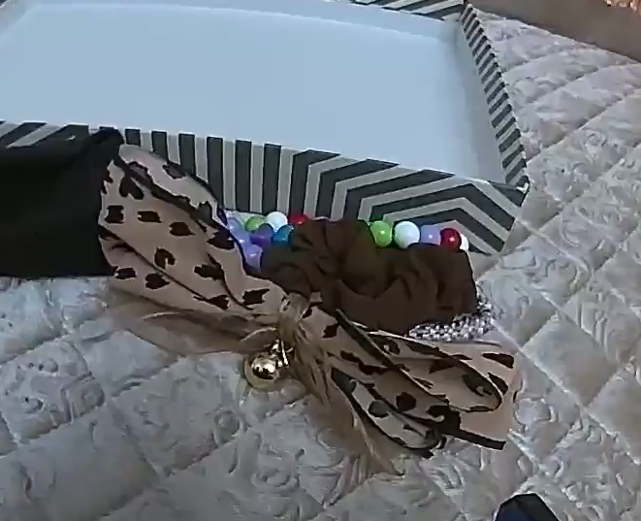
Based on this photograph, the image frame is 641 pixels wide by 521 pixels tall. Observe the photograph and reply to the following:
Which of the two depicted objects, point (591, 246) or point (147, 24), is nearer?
point (591, 246)

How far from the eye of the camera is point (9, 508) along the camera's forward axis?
0.141m

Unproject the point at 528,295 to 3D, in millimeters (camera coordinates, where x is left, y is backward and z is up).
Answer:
(-85, -233, -12)

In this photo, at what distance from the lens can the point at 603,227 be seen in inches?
10.92

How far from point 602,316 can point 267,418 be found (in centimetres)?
14.8

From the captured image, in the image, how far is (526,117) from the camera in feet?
1.126

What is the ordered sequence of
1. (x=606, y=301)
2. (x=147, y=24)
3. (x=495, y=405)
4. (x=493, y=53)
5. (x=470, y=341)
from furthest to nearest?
(x=147, y=24)
(x=493, y=53)
(x=606, y=301)
(x=470, y=341)
(x=495, y=405)

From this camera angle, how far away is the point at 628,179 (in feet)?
1.033

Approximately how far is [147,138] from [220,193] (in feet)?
0.123

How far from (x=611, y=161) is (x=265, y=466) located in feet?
0.904

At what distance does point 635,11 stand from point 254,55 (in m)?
0.361

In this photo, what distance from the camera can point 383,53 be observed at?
1.220 ft

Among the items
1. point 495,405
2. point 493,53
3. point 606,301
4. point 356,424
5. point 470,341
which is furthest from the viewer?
point 493,53

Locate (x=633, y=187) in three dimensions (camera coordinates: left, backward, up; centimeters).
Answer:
(-18.1, -31.0, 4.5)

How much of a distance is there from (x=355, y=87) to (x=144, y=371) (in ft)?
0.709

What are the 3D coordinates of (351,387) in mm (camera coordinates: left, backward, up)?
(-9, -172, -37)

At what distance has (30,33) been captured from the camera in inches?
14.37

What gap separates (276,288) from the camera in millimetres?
185

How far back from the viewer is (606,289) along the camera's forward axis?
246 mm

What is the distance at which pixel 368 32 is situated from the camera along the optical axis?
1.295 feet

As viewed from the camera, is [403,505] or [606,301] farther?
[606,301]

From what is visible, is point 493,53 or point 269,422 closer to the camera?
point 269,422

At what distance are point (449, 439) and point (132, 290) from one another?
0.112m
